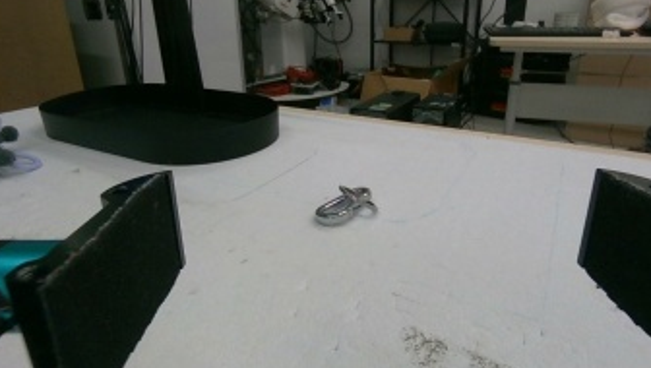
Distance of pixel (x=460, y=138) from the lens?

16.3 inches

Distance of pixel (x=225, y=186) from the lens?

12.8 inches

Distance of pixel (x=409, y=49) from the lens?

127.3 inches

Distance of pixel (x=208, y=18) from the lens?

90.8 inches

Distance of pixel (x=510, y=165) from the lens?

13.5 inches

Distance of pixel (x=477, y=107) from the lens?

109.5 inches

